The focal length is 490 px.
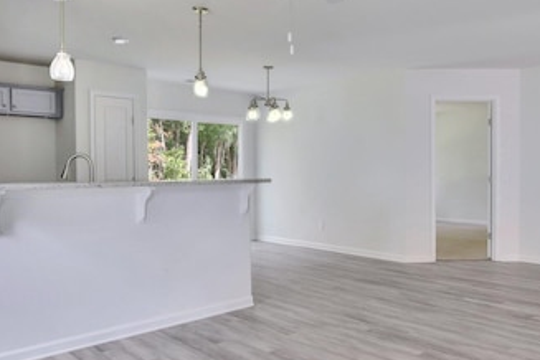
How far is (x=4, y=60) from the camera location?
6273mm

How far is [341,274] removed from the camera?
5.78 meters

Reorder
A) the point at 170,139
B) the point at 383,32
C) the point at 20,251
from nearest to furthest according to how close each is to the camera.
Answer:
the point at 20,251 → the point at 383,32 → the point at 170,139

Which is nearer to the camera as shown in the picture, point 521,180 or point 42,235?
point 42,235

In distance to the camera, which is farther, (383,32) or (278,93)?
(278,93)

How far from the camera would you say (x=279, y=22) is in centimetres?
445

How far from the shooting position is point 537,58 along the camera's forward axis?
18.2 feet

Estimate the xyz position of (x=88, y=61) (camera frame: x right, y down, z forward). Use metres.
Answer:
(-2.21, -1.46, 6.45)

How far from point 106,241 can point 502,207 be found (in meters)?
4.99

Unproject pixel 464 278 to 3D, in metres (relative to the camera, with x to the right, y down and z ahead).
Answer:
(2.23, 1.12, 5.40)

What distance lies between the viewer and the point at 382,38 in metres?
4.88

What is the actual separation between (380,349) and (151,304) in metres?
1.80

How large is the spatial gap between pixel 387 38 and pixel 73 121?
396 centimetres

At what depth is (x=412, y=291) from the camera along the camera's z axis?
193 inches

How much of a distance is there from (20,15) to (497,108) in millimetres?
5454

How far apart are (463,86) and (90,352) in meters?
5.34

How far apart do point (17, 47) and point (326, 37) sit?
3326 mm

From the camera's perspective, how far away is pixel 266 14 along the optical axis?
422 cm

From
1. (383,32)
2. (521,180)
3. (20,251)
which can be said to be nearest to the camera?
(20,251)

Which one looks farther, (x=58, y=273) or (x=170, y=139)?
(x=170, y=139)

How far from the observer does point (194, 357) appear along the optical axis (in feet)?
10.9

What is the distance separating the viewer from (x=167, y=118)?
25.9ft

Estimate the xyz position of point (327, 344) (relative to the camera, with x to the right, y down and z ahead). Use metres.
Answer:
(0.42, 1.17, 3.48)
